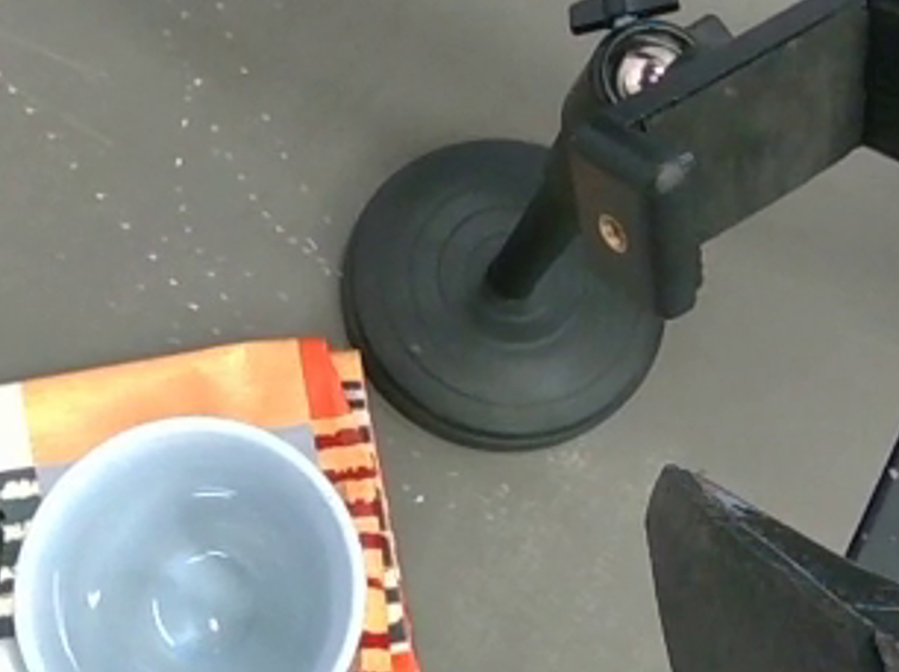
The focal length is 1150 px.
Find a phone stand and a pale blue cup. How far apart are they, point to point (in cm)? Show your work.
Phone stand: pixel (515, 274), depth ≈ 36.9 cm
Pale blue cup: pixel (189, 573), depth ≈ 35.5 cm
Offset in the image plane ≈ 13.9 cm
Depth offset = 36.9 − 35.5 = 1.4 cm
Total distance = √(offset in the image plane² + depth offset²) = √(13.9² + 1.4²) = 14.0 cm
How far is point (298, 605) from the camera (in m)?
0.317
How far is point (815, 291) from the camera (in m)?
0.412
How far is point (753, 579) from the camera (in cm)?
11.1
